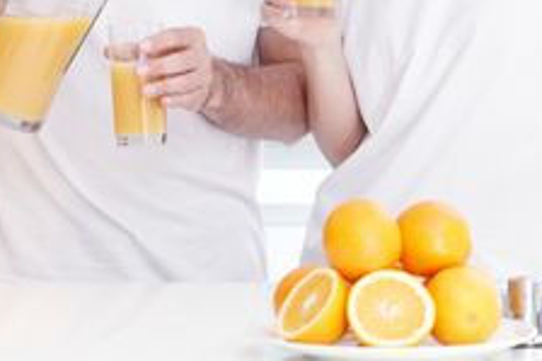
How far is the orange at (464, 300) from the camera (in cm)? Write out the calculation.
Edge pixels: (465, 264), (465, 345)
Physical size ≈ 7.3 cm
Size in the image = 345 - 264 = 81 px
Focal length ≈ 2190 px
Distance from the camera = focal length * physical size / size in the image = 2190 * 7.3 / 81 = 197.4 cm
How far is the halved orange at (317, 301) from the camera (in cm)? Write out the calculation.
Edge pixels: (312, 268), (312, 345)
Physical size ≈ 7.0 cm
Size in the image = 345 - 268 = 77 px
Distance from the camera = focal length * physical size / size in the image = 2190 * 7.0 / 77 = 199.1 cm
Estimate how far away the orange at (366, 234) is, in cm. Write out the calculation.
Edge pixels: (356, 198), (356, 280)
Physical size ≈ 7.5 cm
Size in the image = 280 - 198 = 82 px
Distance from the camera = focal length * physical size / size in the image = 2190 * 7.5 / 82 = 200.3 cm
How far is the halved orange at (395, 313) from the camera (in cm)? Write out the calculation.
Edge pixels: (346, 309), (435, 309)
Physical size ≈ 8.0 cm
Size in the image = 435 - 346 = 89 px
Distance from the camera = focal length * physical size / size in the image = 2190 * 8.0 / 89 = 196.9 cm
